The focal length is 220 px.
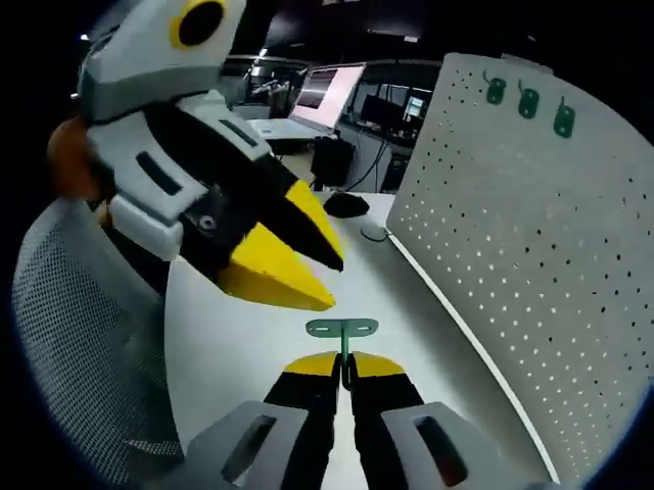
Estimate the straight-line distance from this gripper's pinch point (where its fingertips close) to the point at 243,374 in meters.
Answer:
0.126

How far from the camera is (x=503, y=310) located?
0.213 meters

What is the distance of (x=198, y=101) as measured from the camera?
0.243 ft

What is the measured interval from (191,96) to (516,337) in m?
0.379

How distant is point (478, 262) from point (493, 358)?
14.2 cm

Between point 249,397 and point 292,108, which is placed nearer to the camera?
point 249,397

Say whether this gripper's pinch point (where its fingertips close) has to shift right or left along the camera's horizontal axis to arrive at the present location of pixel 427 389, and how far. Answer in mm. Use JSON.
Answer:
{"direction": "right", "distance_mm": 88}

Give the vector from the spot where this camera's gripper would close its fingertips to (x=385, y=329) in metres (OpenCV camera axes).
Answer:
(0.046, 0.042, 0.123)

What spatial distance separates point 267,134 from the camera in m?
0.485

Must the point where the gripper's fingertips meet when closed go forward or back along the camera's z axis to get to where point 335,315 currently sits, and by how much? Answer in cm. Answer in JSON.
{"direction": "forward", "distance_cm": 12.2}

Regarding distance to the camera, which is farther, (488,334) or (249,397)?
(488,334)

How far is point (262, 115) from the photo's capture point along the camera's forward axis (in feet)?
10.529

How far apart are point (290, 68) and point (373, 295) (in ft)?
16.518

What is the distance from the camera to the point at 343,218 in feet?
1.419

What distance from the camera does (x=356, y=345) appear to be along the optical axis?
22.4 centimetres

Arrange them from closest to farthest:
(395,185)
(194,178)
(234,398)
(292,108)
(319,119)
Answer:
(194,178), (234,398), (319,119), (292,108), (395,185)

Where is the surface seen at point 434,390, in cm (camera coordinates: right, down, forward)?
(10.9, 16.1, 19.2)

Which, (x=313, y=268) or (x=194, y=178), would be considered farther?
(x=313, y=268)

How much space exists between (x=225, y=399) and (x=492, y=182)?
0.378 metres

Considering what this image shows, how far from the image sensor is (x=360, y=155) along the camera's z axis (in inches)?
87.68

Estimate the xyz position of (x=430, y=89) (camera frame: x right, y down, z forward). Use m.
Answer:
(1.672, -2.964, 2.891)

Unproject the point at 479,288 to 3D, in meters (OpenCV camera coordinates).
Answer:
(0.191, 0.052, 0.248)

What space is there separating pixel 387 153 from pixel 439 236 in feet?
6.379

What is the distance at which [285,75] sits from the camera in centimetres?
337.3

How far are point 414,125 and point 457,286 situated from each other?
368.8 cm

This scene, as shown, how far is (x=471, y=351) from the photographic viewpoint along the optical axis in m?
0.241

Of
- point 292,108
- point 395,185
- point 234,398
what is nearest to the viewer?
point 234,398
